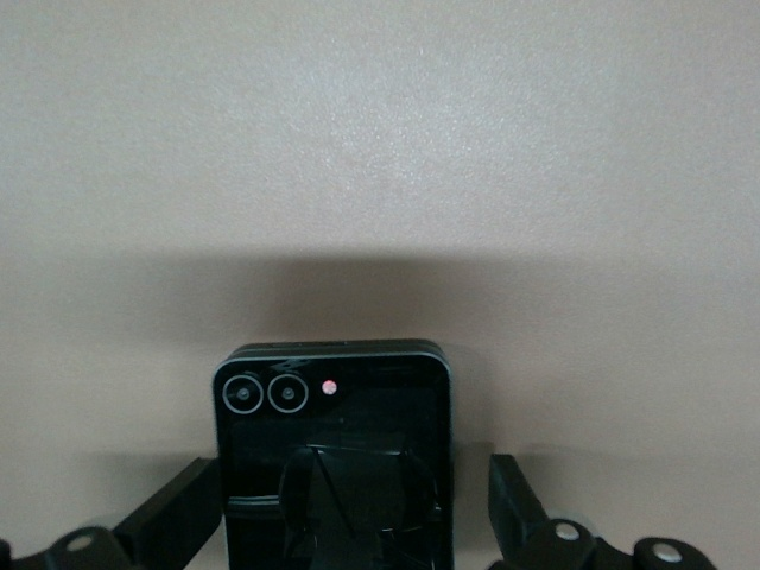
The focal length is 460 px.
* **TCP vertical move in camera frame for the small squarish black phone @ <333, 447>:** Up.
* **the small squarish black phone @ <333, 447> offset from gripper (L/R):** Left 0.4cm.
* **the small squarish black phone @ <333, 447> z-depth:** 13.4cm.
